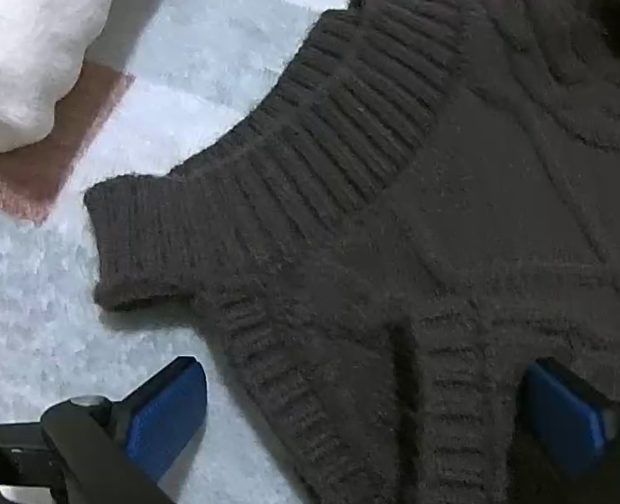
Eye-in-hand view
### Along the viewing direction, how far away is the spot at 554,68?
The spot at 554,68 sits about 221 mm away.

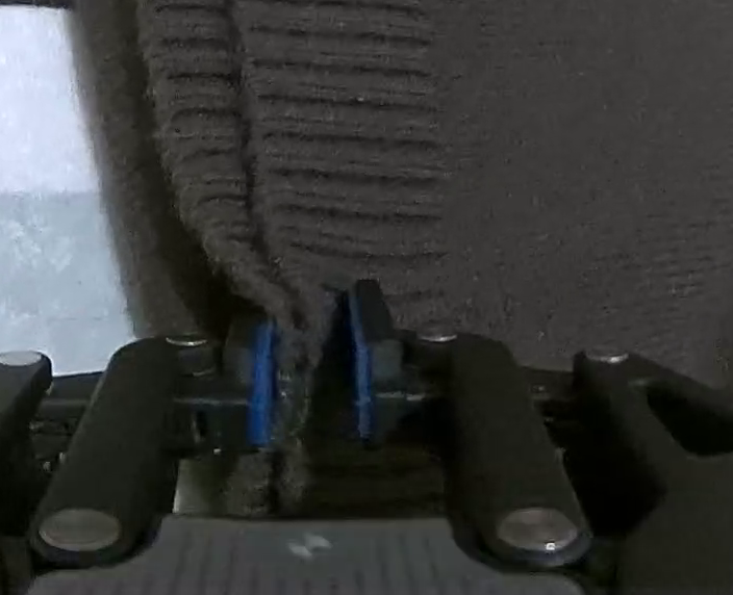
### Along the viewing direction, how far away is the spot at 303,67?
The spot at 303,67 sits about 160 mm away.

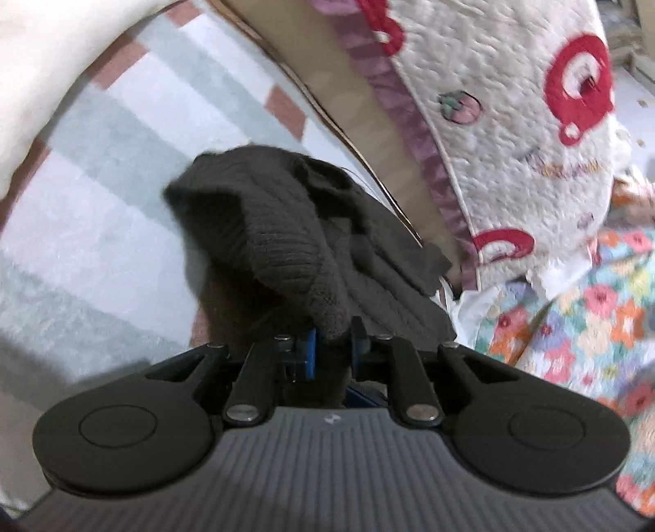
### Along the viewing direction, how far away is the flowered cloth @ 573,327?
The flowered cloth @ 573,327 sits about 751 mm away.

